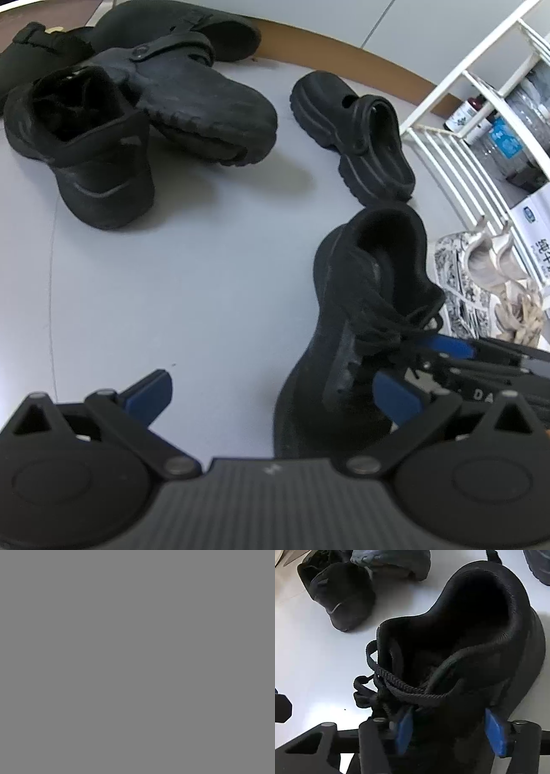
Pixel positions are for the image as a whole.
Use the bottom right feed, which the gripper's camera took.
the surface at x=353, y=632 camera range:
0.393 metres.
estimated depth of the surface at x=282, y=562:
1.019 metres.
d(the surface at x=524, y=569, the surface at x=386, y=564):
0.197 metres.
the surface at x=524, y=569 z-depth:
0.298 metres.
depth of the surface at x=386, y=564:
0.308 metres.
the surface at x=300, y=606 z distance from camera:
0.569 metres.
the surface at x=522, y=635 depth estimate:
0.138 metres.
